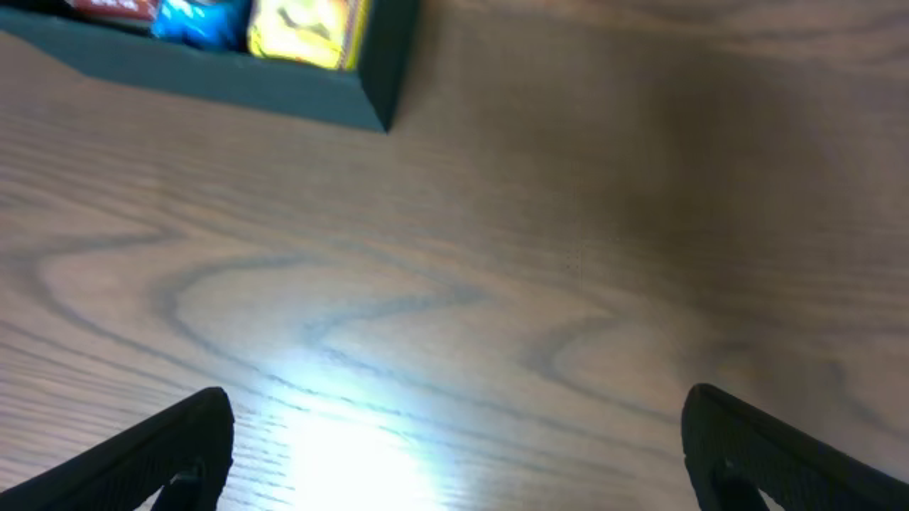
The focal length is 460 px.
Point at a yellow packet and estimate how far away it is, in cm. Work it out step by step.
Location: (307, 30)
Edge pixels: (249, 34), (362, 34)
Apparent size = 362 − 249 = 113 px
Actual size ≈ 5.2 cm
Depth = focal length × actual size / apparent size = 460 × 5.2 / 113 = 21.2 cm
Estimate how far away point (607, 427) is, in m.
0.271
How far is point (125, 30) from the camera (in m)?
0.267
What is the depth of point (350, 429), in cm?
27.7
